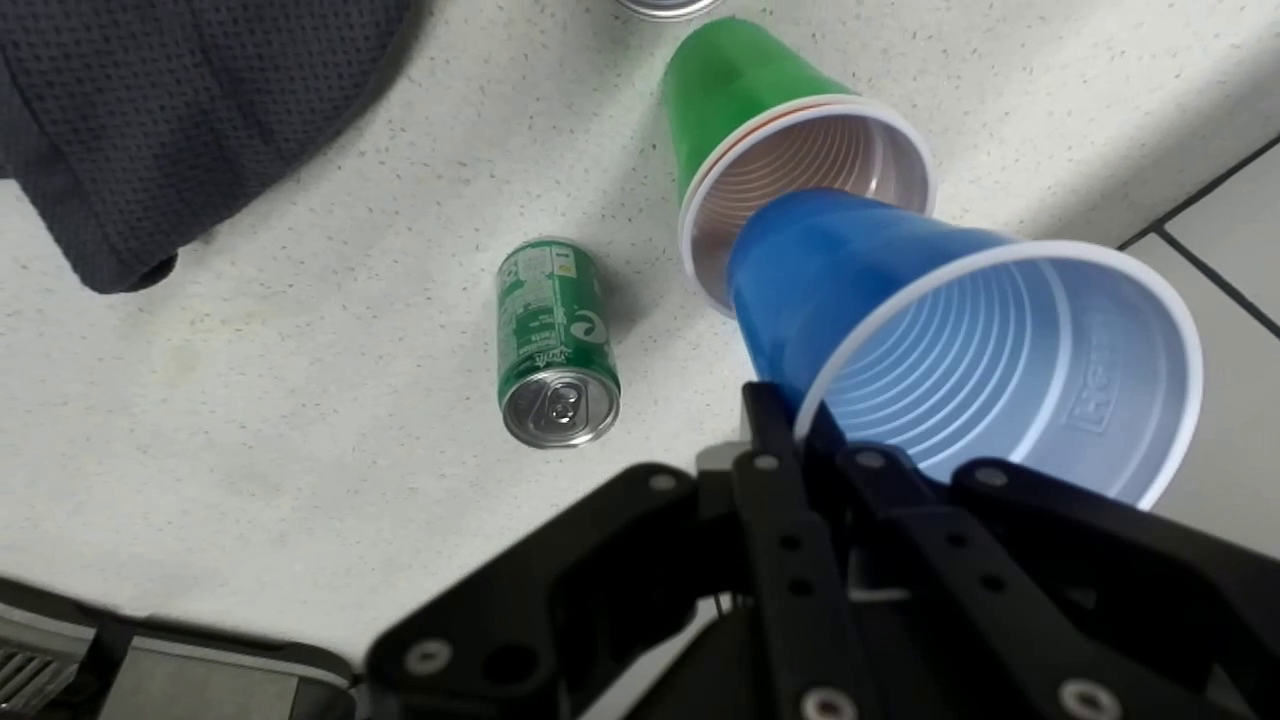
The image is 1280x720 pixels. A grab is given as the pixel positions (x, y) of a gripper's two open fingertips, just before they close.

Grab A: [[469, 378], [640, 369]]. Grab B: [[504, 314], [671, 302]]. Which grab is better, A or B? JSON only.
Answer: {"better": "A", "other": "slips"}

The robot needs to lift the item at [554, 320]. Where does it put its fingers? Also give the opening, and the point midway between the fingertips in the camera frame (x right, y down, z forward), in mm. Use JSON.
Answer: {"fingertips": [[476, 375], [635, 359]], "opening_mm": 77, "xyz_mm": [-43, 4, 358]}

